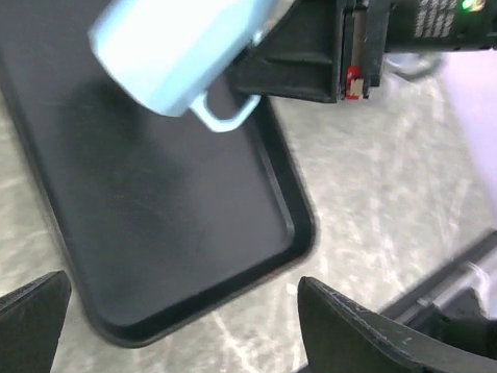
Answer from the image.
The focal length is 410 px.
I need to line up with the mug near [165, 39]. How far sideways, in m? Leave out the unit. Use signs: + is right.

-0.016

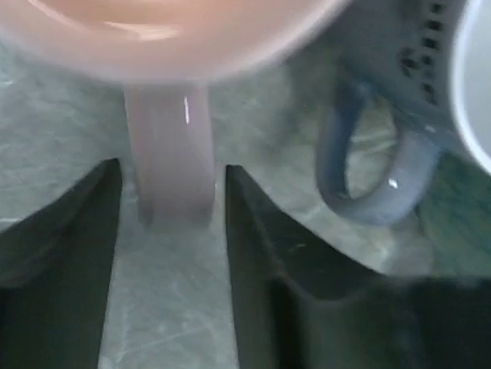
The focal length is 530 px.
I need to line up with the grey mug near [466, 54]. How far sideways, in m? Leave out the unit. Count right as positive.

0.061

